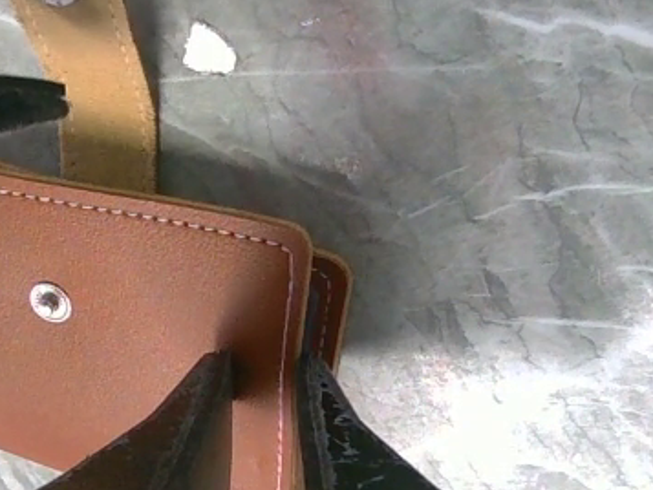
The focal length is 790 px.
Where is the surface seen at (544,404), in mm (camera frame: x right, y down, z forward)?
(40, 30, 146)

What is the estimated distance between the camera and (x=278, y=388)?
0.146m

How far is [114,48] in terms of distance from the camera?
13.8 cm

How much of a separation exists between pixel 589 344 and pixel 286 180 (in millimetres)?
61

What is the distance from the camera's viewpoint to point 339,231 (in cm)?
14.5

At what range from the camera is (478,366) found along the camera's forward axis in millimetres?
147

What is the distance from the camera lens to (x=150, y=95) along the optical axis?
0.476 ft

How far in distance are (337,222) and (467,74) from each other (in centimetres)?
3.5

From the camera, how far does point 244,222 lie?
0.441 ft

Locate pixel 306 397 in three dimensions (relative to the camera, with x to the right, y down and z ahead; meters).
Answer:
(-0.003, 0.023, 0.117)

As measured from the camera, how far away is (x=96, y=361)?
157 millimetres

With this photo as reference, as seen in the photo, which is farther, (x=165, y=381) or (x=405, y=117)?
(x=165, y=381)

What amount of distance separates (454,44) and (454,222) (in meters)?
0.030

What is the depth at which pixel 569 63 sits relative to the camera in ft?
0.395

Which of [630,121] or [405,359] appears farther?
[405,359]

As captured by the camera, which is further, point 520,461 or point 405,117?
point 520,461

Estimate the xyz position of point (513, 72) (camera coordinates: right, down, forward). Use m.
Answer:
(0.029, -0.026, 0.124)

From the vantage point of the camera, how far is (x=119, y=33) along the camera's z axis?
0.447 ft

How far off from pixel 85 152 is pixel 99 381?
0.046 meters

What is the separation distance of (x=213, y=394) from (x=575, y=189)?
66 millimetres

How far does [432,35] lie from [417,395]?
6.9cm
